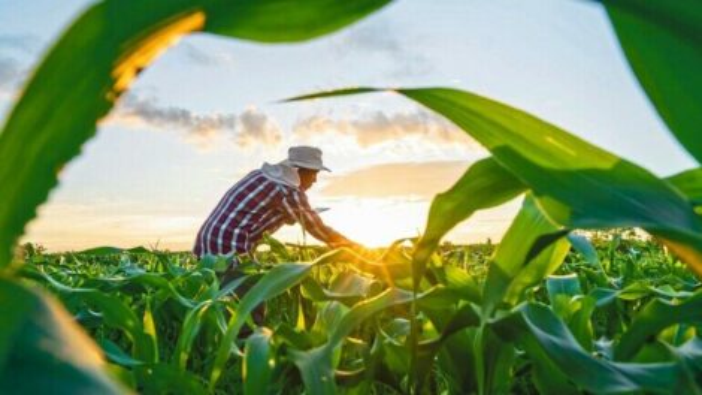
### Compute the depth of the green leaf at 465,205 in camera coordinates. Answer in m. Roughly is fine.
Around 3.4 meters.

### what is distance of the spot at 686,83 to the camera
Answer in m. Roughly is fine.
About 3.4 meters from the camera.

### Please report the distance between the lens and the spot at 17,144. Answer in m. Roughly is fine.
Roughly 3.1 meters from the viewpoint.

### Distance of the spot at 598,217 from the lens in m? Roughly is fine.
Somewhere near 3.3 meters.

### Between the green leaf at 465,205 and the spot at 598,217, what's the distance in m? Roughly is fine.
Looks like 0.3 meters.

